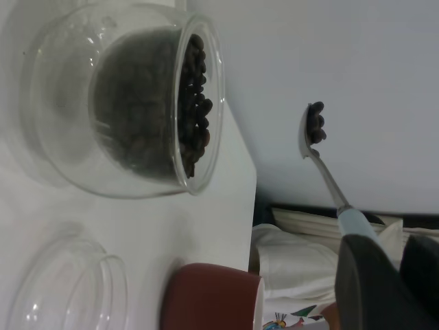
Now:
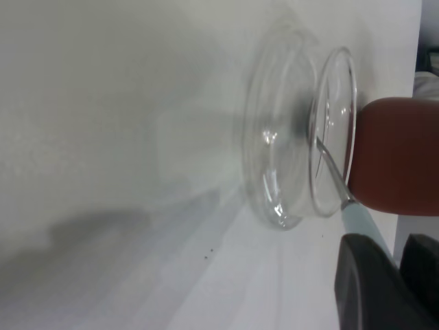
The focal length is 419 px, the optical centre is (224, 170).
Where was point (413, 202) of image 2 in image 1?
out of view
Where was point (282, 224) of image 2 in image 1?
out of view
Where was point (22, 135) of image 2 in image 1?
out of view
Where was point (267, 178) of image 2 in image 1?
out of view
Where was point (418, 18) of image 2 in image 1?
[248, 187]
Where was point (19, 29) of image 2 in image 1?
out of view
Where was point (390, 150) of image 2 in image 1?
[191, 309]
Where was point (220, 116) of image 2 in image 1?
[12, 301]
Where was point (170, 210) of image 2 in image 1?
out of view
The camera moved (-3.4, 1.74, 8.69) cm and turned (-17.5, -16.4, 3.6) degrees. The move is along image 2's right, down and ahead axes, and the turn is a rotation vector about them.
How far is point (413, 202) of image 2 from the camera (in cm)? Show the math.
Same point in image 1: out of view, so can't triangulate
Depth ≈ 31.2 cm
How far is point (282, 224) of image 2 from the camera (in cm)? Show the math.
Same point in image 1: out of view, so can't triangulate
Depth ≈ 21.1 cm
